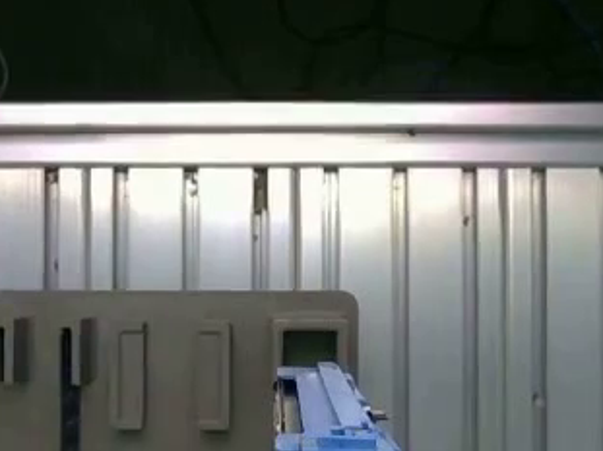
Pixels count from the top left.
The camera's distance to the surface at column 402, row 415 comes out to 43.5 cm.
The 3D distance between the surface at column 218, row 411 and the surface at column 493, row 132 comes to 22.3 cm.
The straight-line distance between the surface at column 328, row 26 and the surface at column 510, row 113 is 88.6 cm.
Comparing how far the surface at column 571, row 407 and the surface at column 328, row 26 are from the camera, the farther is the surface at column 328, row 26.
